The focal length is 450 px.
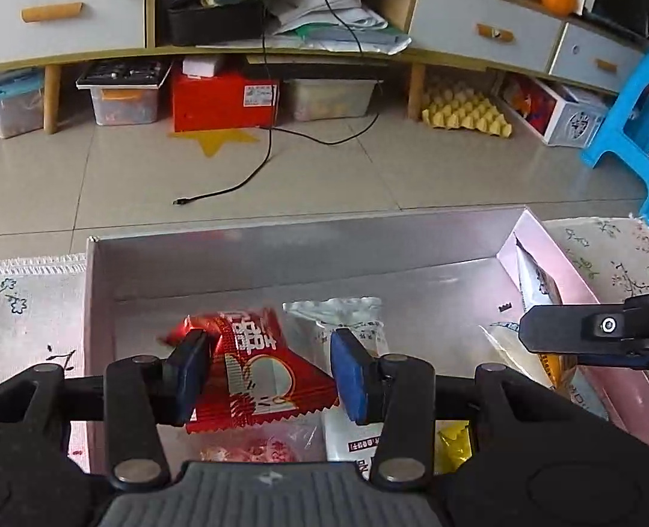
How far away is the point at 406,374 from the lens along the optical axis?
0.324ft

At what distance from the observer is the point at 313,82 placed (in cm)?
93.1

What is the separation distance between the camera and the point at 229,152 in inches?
34.60

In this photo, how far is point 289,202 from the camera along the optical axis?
813 millimetres

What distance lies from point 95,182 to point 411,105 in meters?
0.78

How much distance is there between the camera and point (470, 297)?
26.3 cm

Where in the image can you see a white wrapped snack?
(341,319)

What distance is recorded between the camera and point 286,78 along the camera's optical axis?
89.4cm

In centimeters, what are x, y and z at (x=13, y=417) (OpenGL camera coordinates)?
(-6.2, -3.3, -7.1)

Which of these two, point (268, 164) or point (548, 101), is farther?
point (548, 101)

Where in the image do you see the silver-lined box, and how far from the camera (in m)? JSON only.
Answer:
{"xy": [303, 247], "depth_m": 0.222}

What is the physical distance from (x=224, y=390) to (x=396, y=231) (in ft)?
0.45

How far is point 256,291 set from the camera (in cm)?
22.8

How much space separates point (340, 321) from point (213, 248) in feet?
0.22

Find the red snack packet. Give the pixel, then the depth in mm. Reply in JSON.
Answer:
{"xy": [254, 377], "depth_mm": 138}

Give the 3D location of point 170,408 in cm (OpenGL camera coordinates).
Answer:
(-3.5, -3.4, -9.6)

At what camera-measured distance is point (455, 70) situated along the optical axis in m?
1.28

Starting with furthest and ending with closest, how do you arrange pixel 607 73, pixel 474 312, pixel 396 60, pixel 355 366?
pixel 607 73 > pixel 396 60 > pixel 474 312 > pixel 355 366

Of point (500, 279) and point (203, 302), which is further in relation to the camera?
point (500, 279)

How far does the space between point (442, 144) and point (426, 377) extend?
3.492 ft
